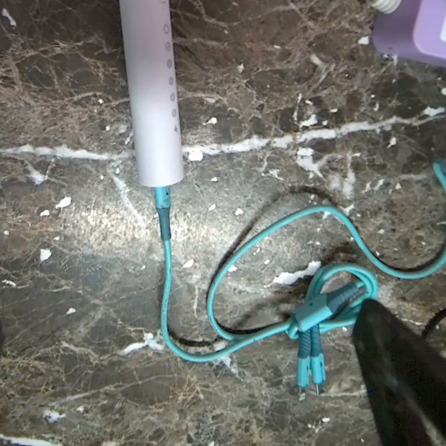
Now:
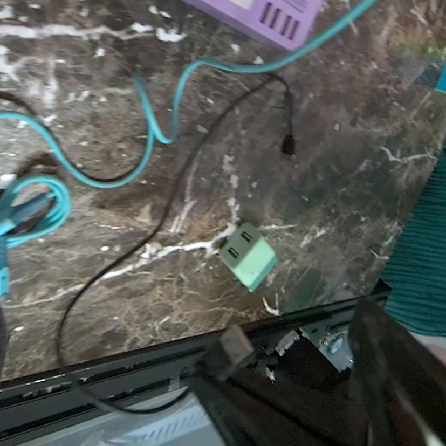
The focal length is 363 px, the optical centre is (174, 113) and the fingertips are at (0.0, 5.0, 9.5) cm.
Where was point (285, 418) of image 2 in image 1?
out of view
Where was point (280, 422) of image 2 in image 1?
out of view
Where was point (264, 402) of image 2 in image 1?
out of view
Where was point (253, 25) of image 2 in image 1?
out of view
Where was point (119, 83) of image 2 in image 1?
[413, 169]
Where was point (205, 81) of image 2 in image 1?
out of view
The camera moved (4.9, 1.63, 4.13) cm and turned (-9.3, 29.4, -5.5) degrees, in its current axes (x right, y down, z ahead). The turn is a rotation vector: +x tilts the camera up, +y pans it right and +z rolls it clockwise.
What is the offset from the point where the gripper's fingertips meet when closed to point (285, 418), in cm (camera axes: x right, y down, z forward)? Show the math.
Match in image 1: out of view, so can't triangulate
Depth ≈ 15.0 cm
Right of the camera ≈ 4.6 cm
Down from the camera ≈ 11.8 cm
From the fingertips = (right, down, depth) - fingertips = (4.6, 11.8, 15.0) - (0.0, 5.0, 9.5) = (4.6, 6.8, 5.5) cm
Between the fingers? no
